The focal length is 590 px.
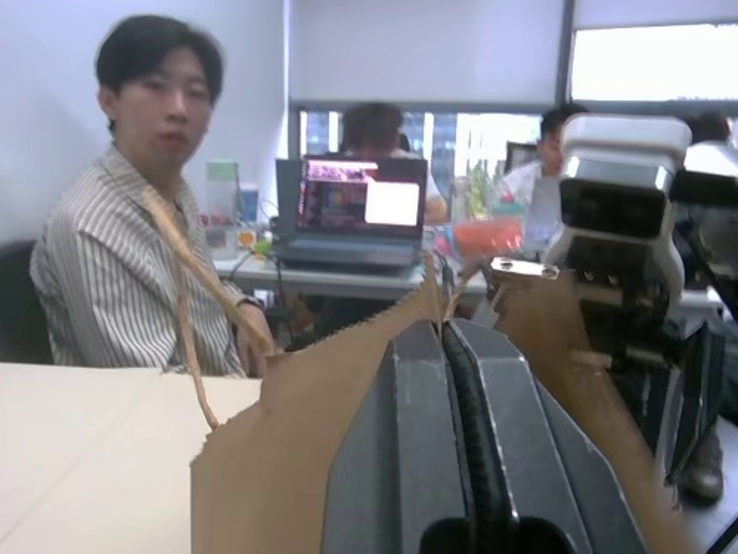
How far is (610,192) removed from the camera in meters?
0.22

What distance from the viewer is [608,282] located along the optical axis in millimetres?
242

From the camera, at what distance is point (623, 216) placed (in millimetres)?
222

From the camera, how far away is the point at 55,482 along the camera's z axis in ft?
1.58

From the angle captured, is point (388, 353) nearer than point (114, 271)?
Yes

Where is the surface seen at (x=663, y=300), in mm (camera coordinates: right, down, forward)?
(122, 10, 241)

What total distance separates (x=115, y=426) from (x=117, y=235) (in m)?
0.41

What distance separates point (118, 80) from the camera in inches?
35.77

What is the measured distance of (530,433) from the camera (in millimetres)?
66

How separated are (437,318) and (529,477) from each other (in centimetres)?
4.0

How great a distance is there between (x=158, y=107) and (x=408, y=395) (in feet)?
3.10

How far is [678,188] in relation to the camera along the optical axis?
228 millimetres

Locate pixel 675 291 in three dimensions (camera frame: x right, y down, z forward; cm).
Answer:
(12.8, 0.6, 24.3)

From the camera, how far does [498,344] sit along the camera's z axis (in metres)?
0.08

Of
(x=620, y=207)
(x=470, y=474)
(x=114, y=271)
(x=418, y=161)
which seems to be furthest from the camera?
(x=418, y=161)

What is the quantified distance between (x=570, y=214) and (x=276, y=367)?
0.14m

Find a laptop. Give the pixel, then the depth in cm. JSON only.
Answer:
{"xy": [347, 213], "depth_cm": 136.7}

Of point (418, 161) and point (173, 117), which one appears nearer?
point (173, 117)
